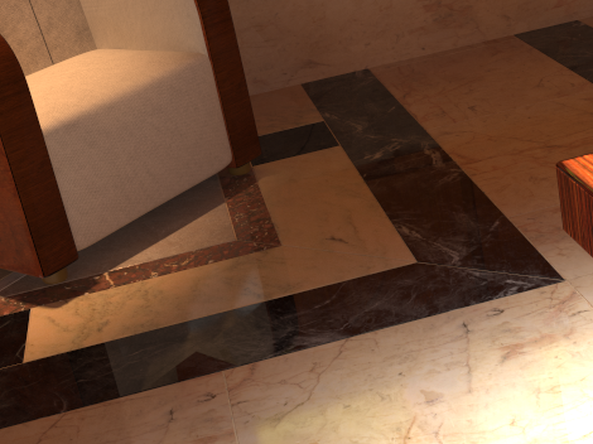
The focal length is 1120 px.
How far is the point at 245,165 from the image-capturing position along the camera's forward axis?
291 centimetres

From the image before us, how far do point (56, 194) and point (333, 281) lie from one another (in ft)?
2.12

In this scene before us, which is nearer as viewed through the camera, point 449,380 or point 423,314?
point 449,380

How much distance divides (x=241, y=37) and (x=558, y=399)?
2074 millimetres

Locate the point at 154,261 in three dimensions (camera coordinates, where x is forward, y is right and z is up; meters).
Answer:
(2.53, -0.32, -0.09)

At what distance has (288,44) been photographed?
3.56 metres

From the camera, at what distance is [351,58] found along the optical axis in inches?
142

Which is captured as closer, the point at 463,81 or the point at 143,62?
the point at 143,62

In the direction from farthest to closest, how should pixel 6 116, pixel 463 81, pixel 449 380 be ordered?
pixel 463 81 → pixel 6 116 → pixel 449 380

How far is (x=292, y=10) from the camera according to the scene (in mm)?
3525

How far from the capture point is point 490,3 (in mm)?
3617

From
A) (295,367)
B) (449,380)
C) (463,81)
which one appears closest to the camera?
(449,380)

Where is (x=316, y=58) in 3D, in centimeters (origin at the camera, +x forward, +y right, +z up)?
(359, 6, 53)

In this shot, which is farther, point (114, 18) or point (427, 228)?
point (114, 18)

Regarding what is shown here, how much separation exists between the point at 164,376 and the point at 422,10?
1.93 m

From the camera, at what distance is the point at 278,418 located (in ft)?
6.05

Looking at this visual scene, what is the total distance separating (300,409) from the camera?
1856 millimetres

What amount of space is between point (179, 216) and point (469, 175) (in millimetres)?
713

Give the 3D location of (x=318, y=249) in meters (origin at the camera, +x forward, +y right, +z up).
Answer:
(2.42, 0.05, -0.06)

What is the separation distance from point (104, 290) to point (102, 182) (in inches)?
10.0

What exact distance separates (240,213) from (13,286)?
547mm

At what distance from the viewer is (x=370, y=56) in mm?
3618

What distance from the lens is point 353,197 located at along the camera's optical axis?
2.65 meters
